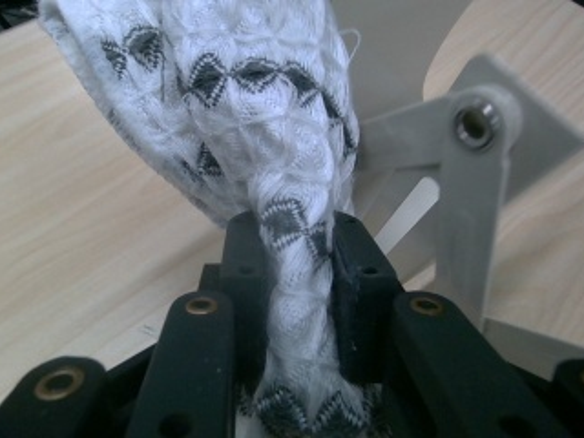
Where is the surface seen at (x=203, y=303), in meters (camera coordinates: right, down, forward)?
(-0.016, 0.015, 0.071)

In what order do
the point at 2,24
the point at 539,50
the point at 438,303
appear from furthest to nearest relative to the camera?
the point at 2,24 > the point at 539,50 > the point at 438,303

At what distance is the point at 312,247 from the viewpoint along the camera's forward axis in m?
0.088

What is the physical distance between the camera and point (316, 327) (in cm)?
8.4

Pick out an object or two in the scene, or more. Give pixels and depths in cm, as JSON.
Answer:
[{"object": "grey hinged bracket", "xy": [475, 174], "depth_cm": 8.3}, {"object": "bunched-up white cloth", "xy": [250, 101], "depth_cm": 8.6}]

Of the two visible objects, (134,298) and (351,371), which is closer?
(351,371)

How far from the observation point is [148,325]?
0.194 meters

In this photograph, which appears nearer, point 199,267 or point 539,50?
point 199,267

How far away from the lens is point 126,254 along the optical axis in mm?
208

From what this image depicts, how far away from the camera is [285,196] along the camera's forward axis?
88 mm

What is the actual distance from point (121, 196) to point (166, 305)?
72 millimetres

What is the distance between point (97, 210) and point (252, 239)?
0.165 m

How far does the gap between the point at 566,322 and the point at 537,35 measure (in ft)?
0.772

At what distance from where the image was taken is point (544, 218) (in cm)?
25.4

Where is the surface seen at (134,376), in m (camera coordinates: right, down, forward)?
(-0.027, 0.027, 0.066)

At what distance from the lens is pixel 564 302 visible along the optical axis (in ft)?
0.756

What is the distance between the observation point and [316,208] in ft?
0.291

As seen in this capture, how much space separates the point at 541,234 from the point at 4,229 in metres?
0.309
